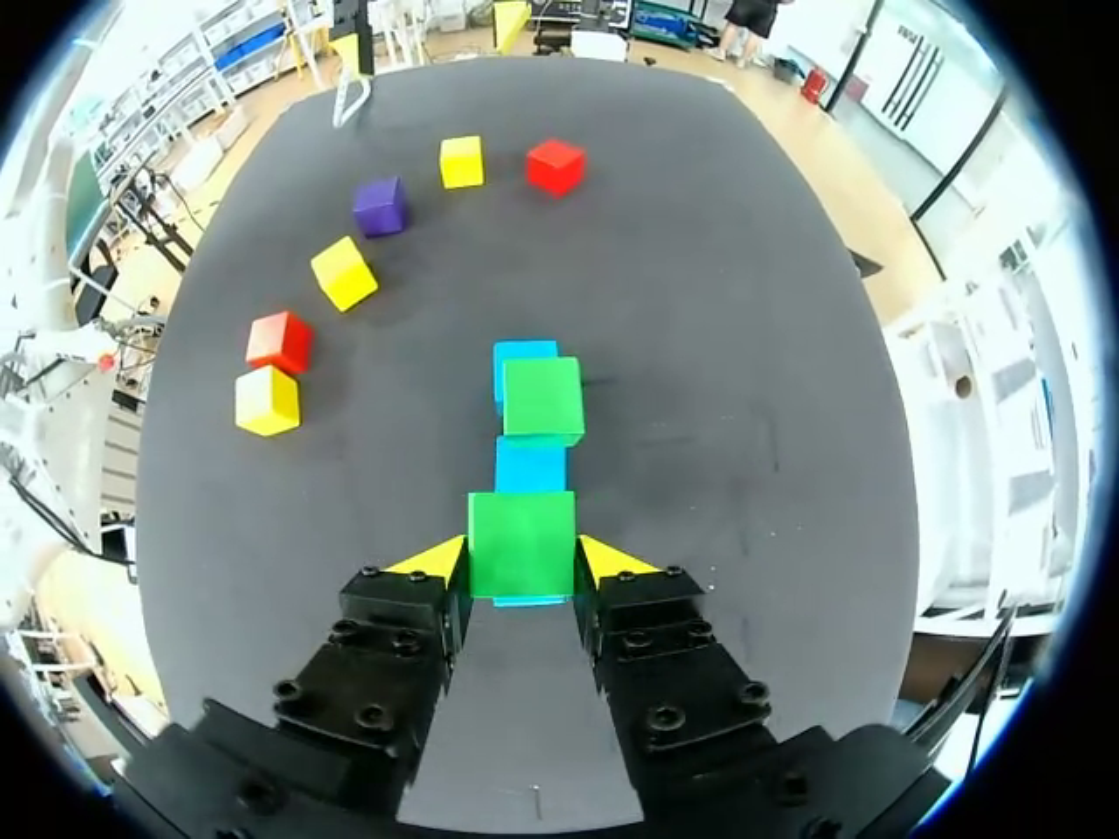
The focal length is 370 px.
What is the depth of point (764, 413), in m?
0.199
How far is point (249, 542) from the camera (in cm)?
16.9
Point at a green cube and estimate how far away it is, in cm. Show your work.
Pixel: (521, 533)
Opposite edges: (467, 548), (576, 548)
Apparent span = 576 - 467 = 109 px
Physical span ≈ 2.9 cm
Depth = focal length * physical span / apparent span = 370 * 2.9 / 109 = 9.8 cm
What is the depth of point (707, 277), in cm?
22.6
